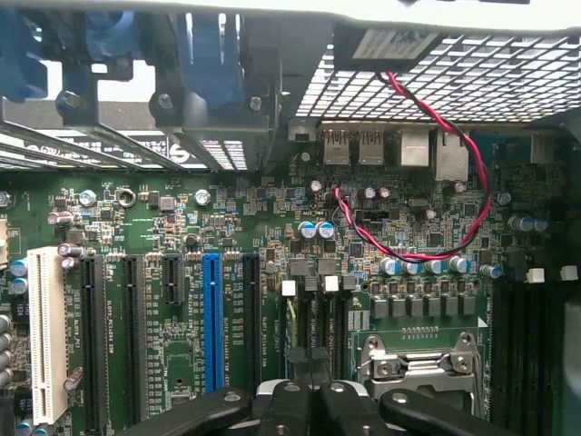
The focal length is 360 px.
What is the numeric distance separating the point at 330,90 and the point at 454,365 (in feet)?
0.568

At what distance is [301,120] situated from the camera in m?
0.162

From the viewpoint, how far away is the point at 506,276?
205mm

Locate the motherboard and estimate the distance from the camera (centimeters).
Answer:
[237,246], 19.6 centimeters

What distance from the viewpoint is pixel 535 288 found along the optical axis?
0.691 ft

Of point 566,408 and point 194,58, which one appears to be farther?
point 566,408

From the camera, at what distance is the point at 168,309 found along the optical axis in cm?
19.4

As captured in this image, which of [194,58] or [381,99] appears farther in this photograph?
[381,99]

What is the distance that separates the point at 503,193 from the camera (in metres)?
0.210

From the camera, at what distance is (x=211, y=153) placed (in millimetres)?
123

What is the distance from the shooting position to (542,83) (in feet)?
0.371

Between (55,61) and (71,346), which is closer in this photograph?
(55,61)

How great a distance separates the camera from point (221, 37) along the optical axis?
0.068 metres

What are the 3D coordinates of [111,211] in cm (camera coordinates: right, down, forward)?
(-9.4, -0.6, 18.8)

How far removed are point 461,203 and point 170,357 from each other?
187mm

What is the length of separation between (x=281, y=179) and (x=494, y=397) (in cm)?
18.2

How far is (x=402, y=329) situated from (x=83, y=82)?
194mm

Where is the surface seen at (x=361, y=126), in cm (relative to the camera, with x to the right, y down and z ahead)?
(3.4, -4.5, 16.9)
